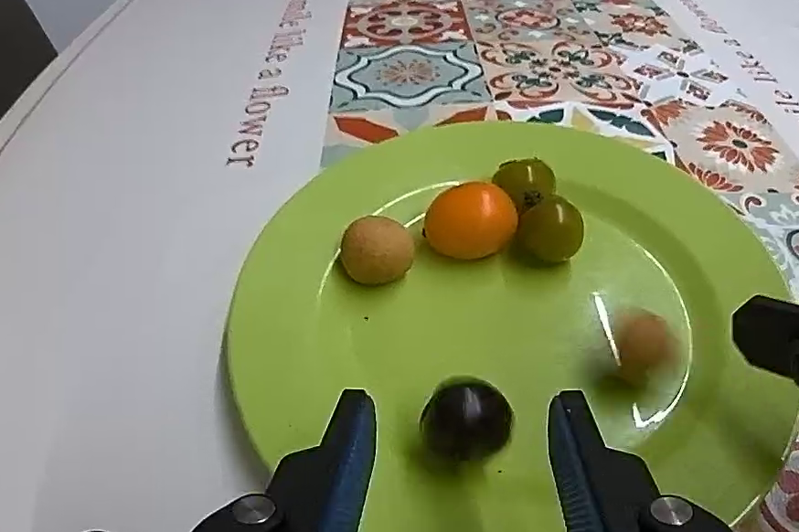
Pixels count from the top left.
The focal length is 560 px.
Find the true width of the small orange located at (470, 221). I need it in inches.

1.5 inches.

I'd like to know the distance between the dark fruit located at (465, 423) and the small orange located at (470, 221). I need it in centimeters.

8.9 centimeters.

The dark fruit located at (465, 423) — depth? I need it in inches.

6.1 inches.

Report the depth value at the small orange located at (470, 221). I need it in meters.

0.218 meters.

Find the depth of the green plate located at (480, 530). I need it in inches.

5.8 inches.

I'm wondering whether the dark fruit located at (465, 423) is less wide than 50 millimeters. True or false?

True.

